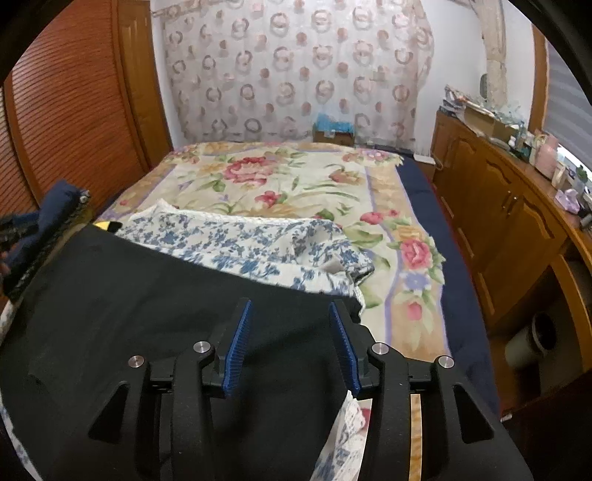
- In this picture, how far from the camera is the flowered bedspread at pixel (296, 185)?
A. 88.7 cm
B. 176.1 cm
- A.
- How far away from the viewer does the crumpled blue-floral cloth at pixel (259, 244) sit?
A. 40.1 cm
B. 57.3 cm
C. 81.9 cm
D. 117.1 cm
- B.
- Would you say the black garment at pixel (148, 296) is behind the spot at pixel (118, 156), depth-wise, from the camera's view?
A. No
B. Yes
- A.
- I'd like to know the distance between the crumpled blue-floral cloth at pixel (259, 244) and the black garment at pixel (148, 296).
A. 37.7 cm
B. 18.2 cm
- A.
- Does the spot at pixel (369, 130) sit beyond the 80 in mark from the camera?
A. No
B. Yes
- A.
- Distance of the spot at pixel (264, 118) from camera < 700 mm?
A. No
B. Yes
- A.
